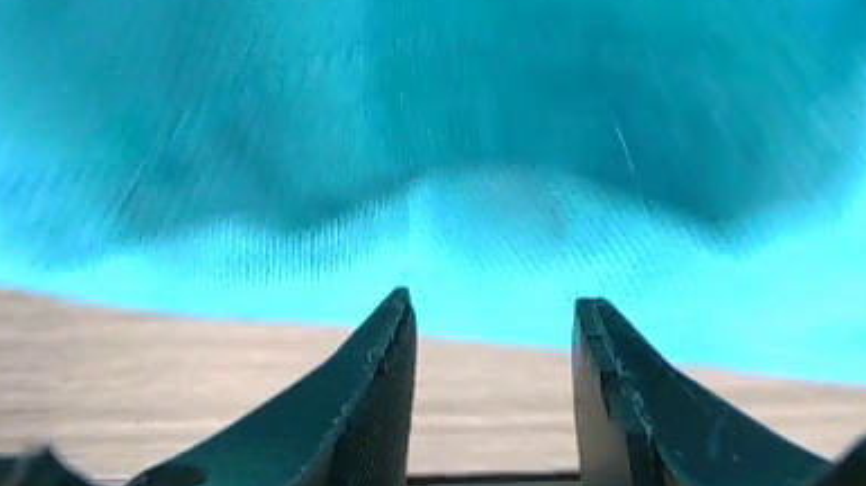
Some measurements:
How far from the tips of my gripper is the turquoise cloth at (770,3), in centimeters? 6.6 centimetres.
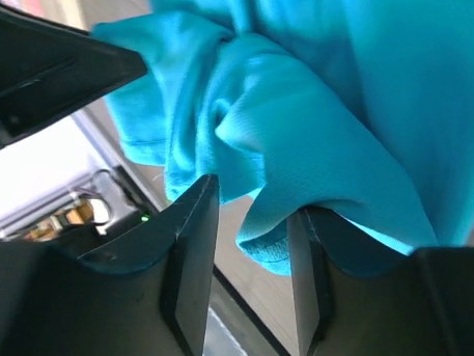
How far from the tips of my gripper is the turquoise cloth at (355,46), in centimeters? 6.0 centimetres.
